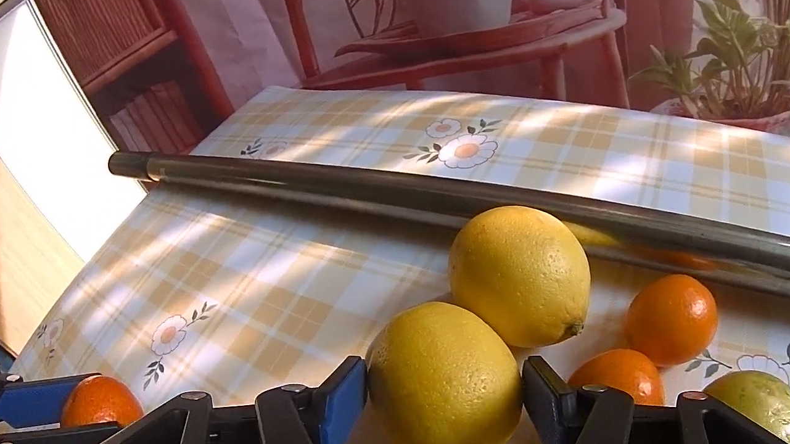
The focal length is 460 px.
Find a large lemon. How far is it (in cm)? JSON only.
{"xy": [443, 380], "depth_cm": 12.7}
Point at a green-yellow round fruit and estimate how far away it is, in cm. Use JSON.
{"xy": [755, 394], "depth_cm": 11.8}
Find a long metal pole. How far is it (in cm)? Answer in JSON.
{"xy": [759, 260], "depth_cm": 16.9}
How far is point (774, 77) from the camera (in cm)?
57.8
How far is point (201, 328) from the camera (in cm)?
25.4
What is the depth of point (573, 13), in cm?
51.3
